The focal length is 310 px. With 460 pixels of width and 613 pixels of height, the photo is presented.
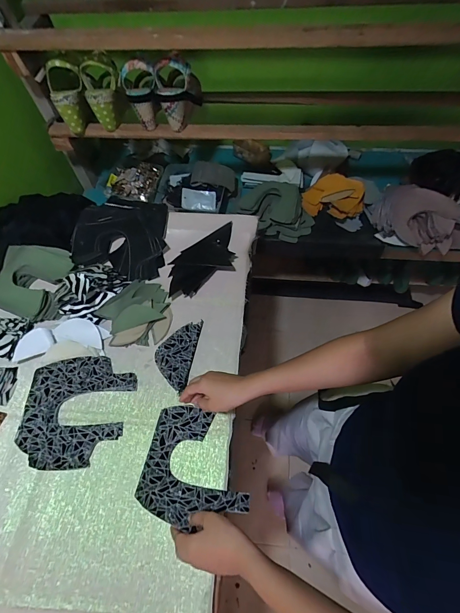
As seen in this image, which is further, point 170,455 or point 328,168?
point 328,168

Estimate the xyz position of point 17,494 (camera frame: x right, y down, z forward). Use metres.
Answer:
(-0.354, 0.314, 0.522)

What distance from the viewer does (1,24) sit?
2.177 feet

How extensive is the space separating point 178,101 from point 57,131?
1.127 feet

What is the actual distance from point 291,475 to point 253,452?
16.1 centimetres

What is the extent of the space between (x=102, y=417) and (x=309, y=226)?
728 millimetres

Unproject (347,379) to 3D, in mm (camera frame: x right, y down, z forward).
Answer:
(166, 103, 442)

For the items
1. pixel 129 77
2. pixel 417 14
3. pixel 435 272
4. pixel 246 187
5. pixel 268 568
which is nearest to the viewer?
pixel 268 568

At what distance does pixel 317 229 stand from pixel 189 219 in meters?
0.377

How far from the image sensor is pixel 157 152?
1.145 m

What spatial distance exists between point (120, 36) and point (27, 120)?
395 mm

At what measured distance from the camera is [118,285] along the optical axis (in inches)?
26.73

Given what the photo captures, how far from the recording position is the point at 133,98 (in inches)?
28.33

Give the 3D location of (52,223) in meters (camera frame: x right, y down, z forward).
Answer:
(-0.425, -0.199, 0.752)

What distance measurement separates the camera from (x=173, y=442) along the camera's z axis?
1.816 feet

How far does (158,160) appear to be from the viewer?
3.810 feet

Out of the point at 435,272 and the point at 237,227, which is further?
the point at 435,272

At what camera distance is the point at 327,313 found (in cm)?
150.9

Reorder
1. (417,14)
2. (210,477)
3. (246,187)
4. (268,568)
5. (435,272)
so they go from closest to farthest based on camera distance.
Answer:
1. (268,568)
2. (210,477)
3. (417,14)
4. (246,187)
5. (435,272)

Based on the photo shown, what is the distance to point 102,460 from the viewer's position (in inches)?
21.41

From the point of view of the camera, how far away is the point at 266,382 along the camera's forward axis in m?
0.481

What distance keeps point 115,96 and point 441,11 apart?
724mm

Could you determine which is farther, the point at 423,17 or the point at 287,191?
the point at 287,191
